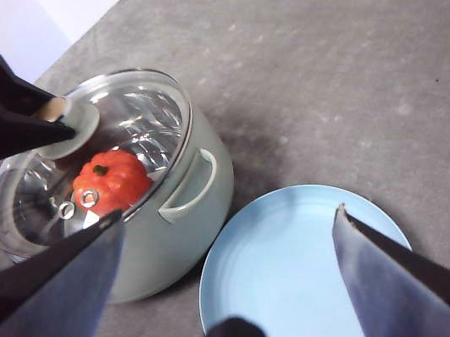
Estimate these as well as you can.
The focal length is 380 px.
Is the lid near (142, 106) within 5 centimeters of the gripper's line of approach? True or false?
false
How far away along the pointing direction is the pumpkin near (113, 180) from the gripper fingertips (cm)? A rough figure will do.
about 25 centimeters
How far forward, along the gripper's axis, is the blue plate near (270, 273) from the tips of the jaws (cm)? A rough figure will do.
about 20 centimeters
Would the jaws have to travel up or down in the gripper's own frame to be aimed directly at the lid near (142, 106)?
down
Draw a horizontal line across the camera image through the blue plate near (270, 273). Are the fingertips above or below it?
above
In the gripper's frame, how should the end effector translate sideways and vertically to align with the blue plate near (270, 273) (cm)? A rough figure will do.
4 centimeters to the right, 19 centimeters down
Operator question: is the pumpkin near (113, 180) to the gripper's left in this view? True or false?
true
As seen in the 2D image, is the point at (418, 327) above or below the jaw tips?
below
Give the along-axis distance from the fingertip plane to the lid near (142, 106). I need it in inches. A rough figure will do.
about 14 inches
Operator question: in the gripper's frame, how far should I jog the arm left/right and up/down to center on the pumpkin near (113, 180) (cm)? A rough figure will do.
12 centimeters to the left, 11 centimeters down
